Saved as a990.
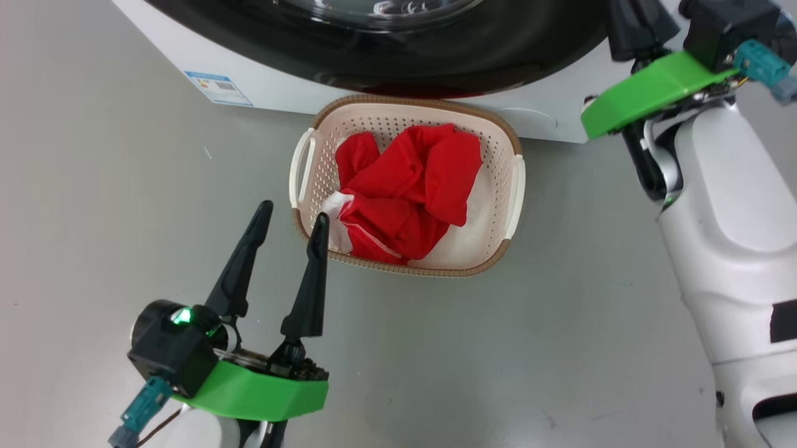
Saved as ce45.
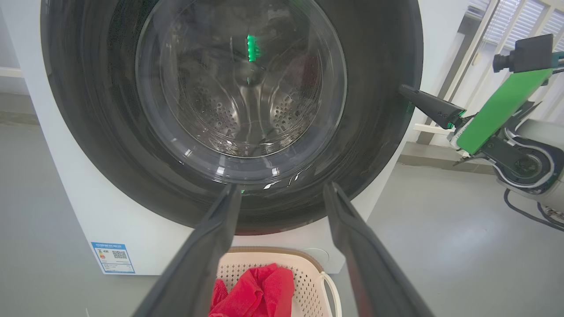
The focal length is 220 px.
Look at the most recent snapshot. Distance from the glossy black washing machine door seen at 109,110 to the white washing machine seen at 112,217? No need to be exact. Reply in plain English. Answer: Estimated: 23 centimeters.
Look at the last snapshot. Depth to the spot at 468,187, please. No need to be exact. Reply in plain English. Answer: 117 centimeters, roughly.
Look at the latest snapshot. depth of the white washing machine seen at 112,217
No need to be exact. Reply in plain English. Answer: The depth is 39 centimeters.
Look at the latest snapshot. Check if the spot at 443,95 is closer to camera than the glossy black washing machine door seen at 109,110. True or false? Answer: False.
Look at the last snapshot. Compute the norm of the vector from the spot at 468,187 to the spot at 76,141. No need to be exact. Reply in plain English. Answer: I get 160 centimeters.
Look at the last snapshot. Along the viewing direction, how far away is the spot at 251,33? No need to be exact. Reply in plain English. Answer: The camera is 30 centimeters from the spot at 251,33.
